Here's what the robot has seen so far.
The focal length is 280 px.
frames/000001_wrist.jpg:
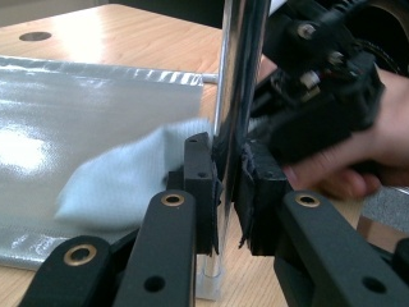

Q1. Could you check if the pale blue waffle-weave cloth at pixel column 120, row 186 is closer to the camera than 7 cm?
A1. no

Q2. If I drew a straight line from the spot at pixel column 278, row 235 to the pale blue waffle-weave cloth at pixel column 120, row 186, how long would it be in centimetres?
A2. 11.9 cm

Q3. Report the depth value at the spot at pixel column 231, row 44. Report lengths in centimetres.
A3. 7.6 cm

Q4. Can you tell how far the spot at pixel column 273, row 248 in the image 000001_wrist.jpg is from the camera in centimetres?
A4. 8.4 cm

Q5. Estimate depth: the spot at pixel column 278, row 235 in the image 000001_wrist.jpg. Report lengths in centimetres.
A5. 8.1 cm

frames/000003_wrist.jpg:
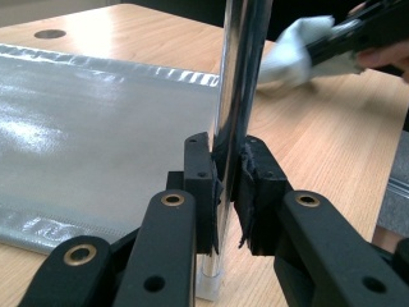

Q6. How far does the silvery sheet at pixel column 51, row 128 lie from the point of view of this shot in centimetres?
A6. 25.5 cm

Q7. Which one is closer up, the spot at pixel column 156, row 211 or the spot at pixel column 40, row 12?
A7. the spot at pixel column 156, row 211

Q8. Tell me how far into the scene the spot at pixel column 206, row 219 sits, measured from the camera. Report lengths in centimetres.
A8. 8.0 cm

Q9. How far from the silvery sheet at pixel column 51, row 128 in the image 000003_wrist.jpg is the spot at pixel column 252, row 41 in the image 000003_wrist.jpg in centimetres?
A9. 24.1 cm

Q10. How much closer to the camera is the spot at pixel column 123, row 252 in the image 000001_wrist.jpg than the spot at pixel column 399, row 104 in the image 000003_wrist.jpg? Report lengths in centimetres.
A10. 28.2 cm

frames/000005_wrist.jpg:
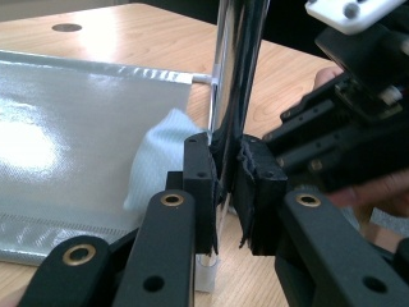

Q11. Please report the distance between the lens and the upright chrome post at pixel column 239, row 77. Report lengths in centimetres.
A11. 8.2 cm

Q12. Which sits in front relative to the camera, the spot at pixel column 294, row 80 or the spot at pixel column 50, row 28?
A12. the spot at pixel column 294, row 80

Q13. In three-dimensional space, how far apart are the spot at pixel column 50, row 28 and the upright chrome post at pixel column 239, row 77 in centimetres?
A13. 50.6 cm

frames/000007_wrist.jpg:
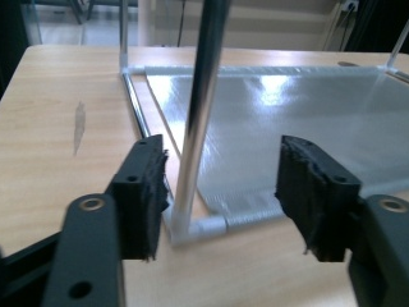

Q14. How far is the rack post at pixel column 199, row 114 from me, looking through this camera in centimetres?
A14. 12.4 cm

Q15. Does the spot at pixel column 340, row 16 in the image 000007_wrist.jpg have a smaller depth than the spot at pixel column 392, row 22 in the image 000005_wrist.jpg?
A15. no

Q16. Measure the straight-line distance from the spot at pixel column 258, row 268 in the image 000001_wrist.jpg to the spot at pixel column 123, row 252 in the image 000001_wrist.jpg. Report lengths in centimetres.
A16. 12.2 cm

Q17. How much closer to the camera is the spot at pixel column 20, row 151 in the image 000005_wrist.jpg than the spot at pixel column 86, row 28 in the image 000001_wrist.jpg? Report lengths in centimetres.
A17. 27.2 cm

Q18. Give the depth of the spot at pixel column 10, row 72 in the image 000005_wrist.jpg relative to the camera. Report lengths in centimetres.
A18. 32.4 cm

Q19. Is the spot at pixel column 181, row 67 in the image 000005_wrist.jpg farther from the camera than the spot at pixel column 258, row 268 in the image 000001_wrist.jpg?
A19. yes

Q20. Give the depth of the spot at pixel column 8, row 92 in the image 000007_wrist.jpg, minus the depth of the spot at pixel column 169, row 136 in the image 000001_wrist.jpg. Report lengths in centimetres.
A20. 10.2 cm

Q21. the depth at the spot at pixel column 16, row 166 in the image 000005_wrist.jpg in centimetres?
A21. 20.8 cm

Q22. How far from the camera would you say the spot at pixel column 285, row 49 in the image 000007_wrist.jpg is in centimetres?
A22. 185.6 cm

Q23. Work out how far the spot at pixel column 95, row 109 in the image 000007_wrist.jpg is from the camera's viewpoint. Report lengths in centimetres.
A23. 27.8 cm

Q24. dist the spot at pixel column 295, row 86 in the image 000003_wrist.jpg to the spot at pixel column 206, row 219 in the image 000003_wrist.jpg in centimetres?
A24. 32.6 cm

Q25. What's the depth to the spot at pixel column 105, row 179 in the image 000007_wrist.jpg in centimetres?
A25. 20.0 cm

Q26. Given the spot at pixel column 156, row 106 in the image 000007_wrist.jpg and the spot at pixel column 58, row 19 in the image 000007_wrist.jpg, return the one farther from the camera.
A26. the spot at pixel column 58, row 19 in the image 000007_wrist.jpg

